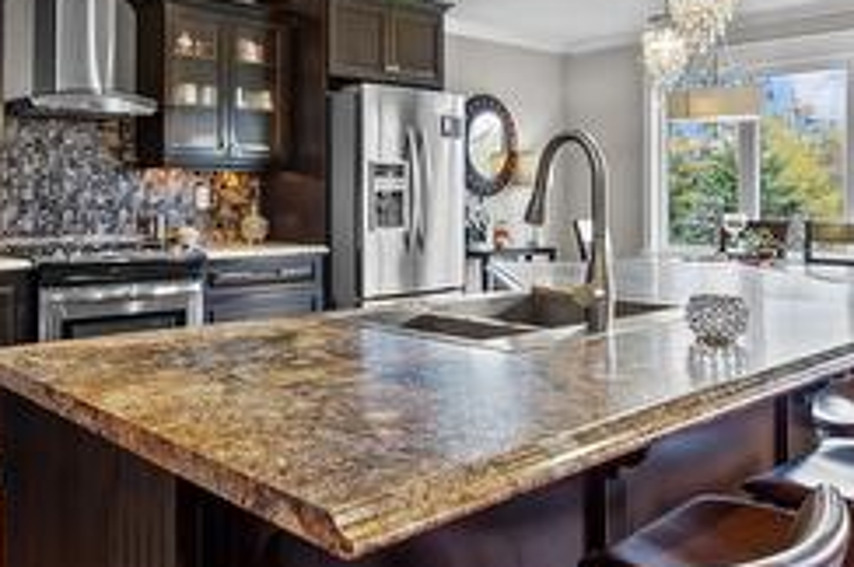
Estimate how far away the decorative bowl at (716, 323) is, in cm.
164.4
